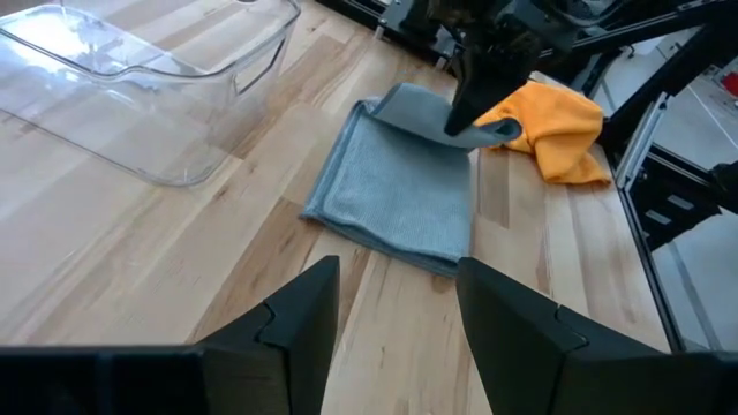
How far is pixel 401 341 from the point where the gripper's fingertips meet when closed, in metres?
0.18

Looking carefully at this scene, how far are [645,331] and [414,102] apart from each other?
32.8 centimetres

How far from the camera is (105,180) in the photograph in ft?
0.88

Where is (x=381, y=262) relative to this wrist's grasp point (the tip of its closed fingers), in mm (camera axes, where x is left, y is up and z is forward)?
(2, -24, 200)

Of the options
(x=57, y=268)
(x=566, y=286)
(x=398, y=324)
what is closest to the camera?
(x=57, y=268)

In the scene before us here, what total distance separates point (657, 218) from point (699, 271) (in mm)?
2289

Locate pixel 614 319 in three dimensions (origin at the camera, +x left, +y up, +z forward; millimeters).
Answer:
(-240, -108, 366)

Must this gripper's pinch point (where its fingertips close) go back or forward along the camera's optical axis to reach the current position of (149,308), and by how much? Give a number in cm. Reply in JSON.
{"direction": "forward", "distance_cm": 11.6}

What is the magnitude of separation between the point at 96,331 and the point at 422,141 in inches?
13.25

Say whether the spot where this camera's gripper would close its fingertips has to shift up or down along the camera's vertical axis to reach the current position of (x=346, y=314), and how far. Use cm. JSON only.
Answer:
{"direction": "down", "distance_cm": 5.5}

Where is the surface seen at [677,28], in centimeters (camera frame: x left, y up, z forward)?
(-40.9, 24.4, 49.4)

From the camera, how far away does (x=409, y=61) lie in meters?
0.57

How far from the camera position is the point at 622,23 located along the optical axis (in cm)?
52.3

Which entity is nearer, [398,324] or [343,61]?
[398,324]

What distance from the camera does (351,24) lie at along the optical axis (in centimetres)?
57.8

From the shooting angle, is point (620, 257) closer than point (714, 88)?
Yes

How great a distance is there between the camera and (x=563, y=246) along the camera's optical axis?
0.41 m

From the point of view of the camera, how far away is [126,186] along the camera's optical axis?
0.888 ft

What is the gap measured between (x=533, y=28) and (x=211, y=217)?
305mm

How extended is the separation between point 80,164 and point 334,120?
0.23 meters

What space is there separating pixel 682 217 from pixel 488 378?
2.569 feet

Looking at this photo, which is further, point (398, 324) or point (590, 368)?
point (398, 324)

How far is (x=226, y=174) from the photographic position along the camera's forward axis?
0.31 meters

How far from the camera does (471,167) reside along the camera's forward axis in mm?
447

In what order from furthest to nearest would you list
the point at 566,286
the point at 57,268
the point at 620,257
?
1. the point at 620,257
2. the point at 566,286
3. the point at 57,268

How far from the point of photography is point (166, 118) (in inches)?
12.80

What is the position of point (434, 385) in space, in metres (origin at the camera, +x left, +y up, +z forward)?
(-0.044, -0.121, 0.258)
